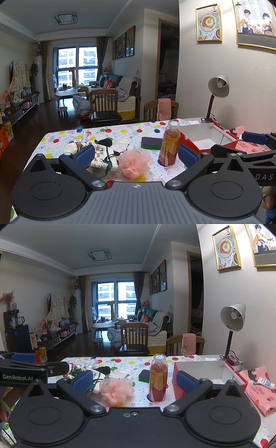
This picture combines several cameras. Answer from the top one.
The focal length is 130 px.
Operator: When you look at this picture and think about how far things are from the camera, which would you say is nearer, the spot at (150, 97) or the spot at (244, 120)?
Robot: The spot at (244, 120).
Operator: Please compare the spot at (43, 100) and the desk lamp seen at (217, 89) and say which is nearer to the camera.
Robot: The desk lamp seen at (217, 89).
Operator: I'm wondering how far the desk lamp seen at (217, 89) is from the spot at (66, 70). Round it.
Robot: 5.2 metres.
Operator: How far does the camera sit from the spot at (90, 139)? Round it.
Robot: 0.7 metres.
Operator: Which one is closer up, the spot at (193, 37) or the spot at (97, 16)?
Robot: The spot at (193, 37).
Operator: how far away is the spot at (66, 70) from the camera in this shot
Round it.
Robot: 4.4 metres.
